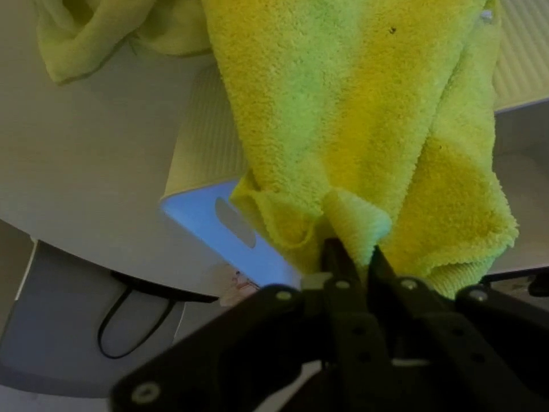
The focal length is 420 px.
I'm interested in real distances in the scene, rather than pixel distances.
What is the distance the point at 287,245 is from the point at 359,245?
0.098ft

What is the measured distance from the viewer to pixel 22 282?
932 millimetres

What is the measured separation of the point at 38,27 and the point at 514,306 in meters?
0.423

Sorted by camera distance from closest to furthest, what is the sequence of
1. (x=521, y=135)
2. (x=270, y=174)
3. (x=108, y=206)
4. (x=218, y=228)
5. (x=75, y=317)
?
(x=270, y=174), (x=218, y=228), (x=521, y=135), (x=108, y=206), (x=75, y=317)

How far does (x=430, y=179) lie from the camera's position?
0.178 meters

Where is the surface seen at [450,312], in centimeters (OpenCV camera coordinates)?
(4.4, 2.7, 10.6)

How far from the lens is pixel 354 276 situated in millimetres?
136

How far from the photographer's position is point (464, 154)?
0.174 m

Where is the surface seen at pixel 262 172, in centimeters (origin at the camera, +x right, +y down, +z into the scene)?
(-0.5, -1.3, 16.7)

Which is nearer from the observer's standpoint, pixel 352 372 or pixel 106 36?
pixel 352 372

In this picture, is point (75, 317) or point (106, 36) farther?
point (75, 317)

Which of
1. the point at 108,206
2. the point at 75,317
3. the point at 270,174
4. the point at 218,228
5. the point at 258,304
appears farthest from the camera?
the point at 75,317

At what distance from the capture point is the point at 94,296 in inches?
42.08

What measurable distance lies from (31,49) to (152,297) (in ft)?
2.755

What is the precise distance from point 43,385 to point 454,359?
1.189 metres

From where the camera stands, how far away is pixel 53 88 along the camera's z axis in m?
0.465

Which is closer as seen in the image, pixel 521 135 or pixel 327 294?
pixel 327 294

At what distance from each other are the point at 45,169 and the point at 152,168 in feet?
0.508

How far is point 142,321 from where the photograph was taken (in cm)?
113.8

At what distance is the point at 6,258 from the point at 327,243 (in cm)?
176.3

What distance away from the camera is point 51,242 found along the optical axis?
804 mm

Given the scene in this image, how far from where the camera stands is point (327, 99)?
18.8 cm

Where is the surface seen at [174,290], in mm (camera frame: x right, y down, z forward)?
(-268, 228, 1124)
